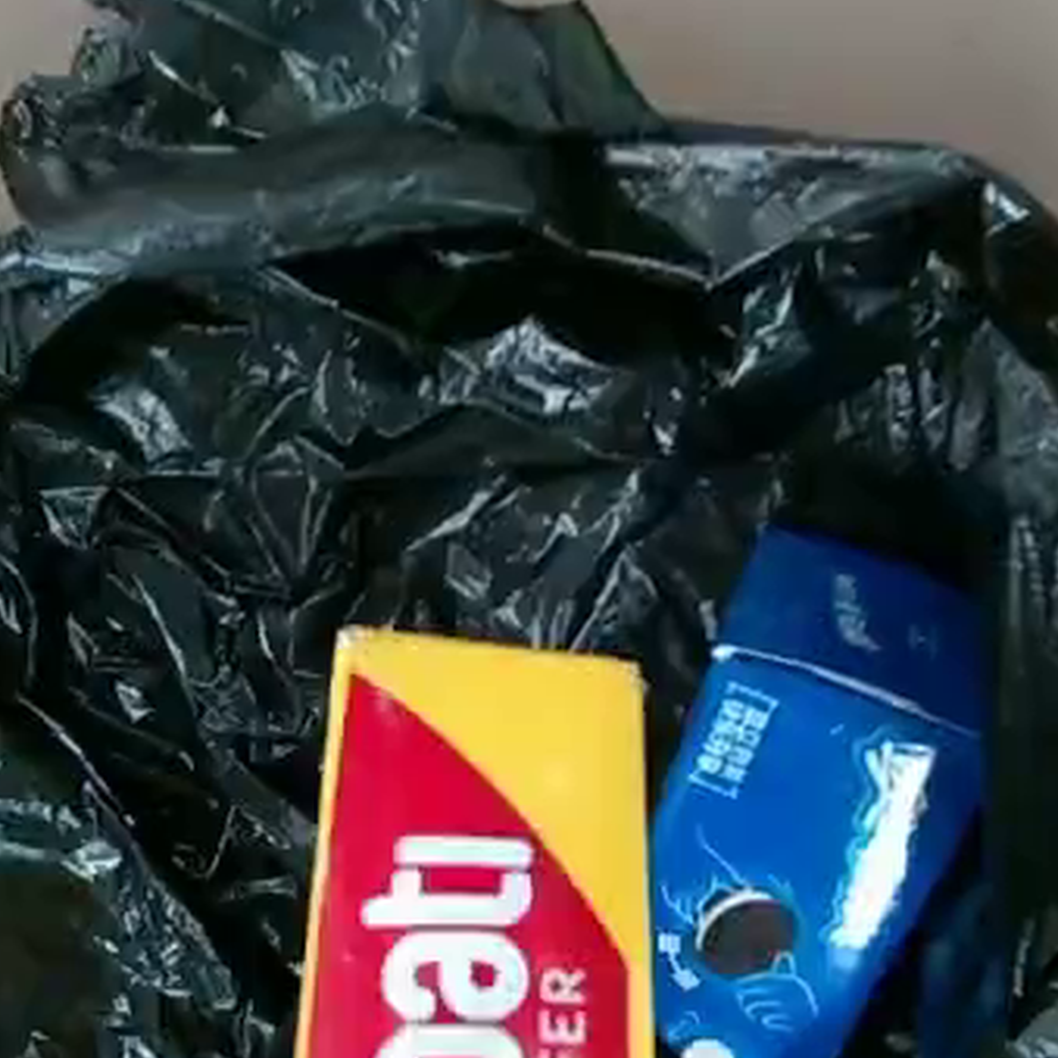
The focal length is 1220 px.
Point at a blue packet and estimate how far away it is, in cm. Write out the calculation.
Location: (816, 809)
Edge pixels: (669, 782), (936, 876)
Apparent size = sqrt((936 - 669)^2 + (876 - 782)^2) = 283 px
Physical size: about 5.2 cm
Depth = focal length * physical size / apparent size = 1220 * 5.2 / 283 = 22.4 cm
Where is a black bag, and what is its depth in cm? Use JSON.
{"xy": [372, 326], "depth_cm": 23.1}
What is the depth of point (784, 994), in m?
0.24
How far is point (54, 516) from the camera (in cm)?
30.9
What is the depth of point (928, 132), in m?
0.22
